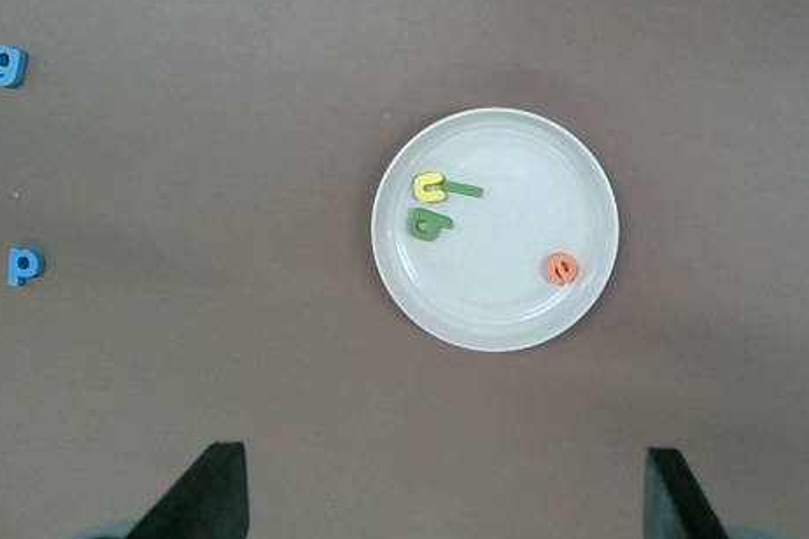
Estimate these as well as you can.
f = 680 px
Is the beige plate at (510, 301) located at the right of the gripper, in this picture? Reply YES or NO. YES.
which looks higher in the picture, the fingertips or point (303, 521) The fingertips.
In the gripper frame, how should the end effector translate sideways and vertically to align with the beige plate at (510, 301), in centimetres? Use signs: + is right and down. [2.6, 5.9]
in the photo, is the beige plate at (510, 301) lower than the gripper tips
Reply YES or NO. NO.
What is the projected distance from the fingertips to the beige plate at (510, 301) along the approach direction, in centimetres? 40.1
